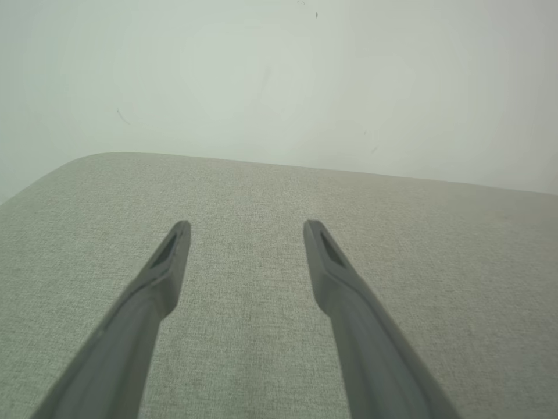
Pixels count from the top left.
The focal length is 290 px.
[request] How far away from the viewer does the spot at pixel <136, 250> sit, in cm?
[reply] Around 25.5 cm.
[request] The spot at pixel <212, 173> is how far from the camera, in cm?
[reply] Around 42.2 cm.
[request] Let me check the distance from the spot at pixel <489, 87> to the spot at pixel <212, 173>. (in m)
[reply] Around 0.614 m.
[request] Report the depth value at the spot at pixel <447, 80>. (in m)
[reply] Around 0.621 m.
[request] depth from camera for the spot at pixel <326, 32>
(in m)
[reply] Around 0.565 m.
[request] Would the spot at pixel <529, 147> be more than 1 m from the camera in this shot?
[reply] No.
